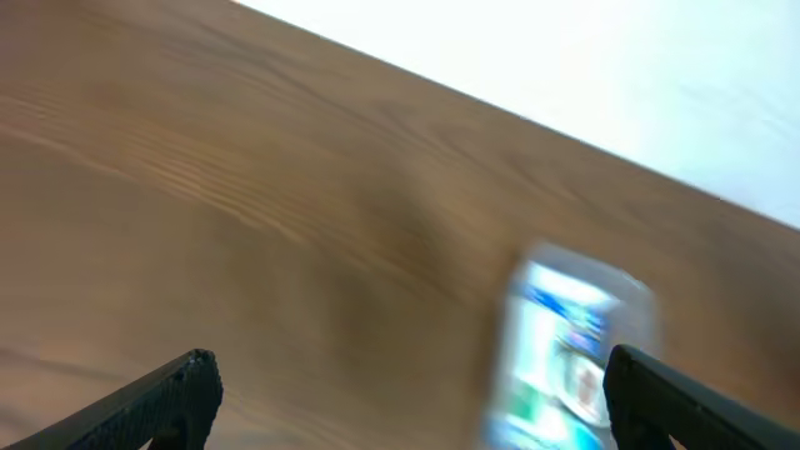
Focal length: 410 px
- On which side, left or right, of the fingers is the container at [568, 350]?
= right
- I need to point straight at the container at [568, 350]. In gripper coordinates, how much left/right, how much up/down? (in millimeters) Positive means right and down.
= 167, 221
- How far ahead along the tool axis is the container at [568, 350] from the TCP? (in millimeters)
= 242
